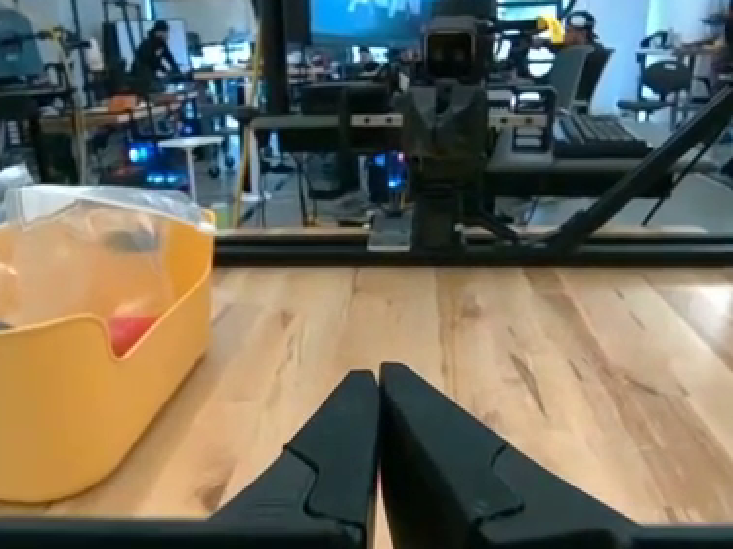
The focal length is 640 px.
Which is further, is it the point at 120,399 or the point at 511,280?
the point at 511,280

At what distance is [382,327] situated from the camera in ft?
1.972

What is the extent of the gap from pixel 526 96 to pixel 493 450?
53.8 cm

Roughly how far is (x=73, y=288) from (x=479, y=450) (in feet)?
1.841

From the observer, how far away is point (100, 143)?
4.376m

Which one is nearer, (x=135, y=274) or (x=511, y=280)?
(x=135, y=274)

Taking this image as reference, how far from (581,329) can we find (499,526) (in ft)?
1.858

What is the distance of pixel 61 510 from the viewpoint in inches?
14.19

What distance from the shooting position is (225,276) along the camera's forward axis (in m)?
0.753

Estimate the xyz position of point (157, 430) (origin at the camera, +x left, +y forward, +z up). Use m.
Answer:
(0.149, 0.441, -0.112)

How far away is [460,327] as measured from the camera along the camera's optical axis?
23.59 inches

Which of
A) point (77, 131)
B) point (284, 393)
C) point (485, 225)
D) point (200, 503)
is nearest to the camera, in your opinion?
point (200, 503)

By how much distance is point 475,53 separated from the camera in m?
0.560

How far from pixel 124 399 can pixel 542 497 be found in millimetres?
368

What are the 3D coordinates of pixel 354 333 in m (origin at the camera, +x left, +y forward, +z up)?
(0.012, 0.592, -0.055)

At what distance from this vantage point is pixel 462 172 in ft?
2.382

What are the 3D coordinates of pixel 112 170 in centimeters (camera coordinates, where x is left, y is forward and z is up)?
(178.9, 434.9, 73.0)

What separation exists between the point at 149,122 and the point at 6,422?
4.529 metres

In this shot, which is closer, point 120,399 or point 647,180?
point 120,399

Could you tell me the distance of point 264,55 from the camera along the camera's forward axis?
4.048ft

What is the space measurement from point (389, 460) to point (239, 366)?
0.459 metres

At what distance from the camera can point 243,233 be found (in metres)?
0.871

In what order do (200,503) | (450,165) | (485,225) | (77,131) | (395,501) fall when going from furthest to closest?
(77,131) > (485,225) > (450,165) > (200,503) > (395,501)
